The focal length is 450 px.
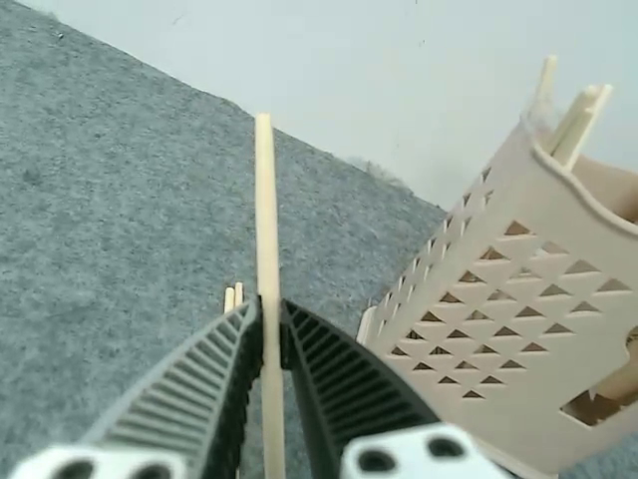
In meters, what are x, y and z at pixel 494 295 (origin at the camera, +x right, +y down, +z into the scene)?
(0.080, 0.025, 0.205)

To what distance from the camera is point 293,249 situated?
12.67 inches

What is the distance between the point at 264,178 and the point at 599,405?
0.203m

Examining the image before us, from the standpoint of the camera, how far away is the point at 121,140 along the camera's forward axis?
1.065ft

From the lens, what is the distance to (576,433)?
23.3cm

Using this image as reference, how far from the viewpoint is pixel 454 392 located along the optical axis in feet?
0.802

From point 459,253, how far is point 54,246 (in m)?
0.211

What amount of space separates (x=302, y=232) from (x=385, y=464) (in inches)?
10.56

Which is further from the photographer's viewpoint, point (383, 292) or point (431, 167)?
point (431, 167)

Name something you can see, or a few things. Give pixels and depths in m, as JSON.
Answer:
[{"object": "chopstick", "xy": [264, 200], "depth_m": 0.158}]

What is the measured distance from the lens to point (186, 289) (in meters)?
0.262

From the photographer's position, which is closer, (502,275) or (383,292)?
(502,275)

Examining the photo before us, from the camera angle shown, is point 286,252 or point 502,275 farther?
point 286,252

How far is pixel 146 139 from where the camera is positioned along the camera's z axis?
0.336 m

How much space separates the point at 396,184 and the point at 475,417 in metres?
0.246

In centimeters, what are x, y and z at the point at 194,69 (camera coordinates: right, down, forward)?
(-11.1, -15.3, 40.4)

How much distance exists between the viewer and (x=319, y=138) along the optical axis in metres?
0.426

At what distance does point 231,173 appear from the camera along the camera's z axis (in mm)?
351
